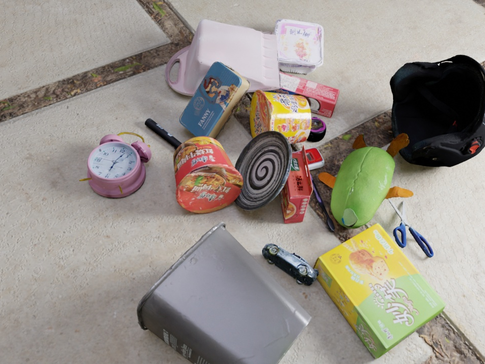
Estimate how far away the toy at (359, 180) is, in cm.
101.1
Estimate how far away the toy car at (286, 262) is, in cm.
90.7
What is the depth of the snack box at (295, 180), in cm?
96.9
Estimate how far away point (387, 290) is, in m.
0.860
